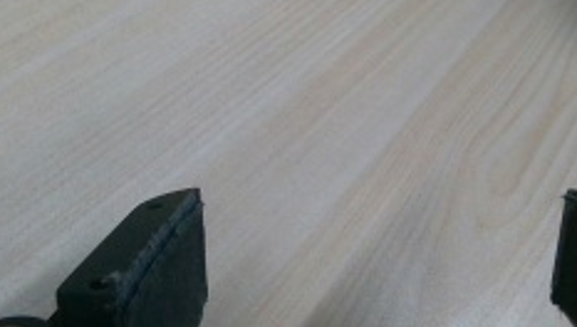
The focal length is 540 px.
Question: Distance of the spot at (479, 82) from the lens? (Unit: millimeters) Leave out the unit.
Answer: 186

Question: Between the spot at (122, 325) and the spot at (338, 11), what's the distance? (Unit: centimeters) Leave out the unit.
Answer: 14.3

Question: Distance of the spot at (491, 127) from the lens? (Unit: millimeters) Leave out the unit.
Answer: 176

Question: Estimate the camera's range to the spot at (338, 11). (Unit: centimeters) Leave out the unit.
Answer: 18.5

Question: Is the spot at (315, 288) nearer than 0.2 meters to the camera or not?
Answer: yes

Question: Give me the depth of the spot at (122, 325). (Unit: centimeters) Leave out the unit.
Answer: 6.7

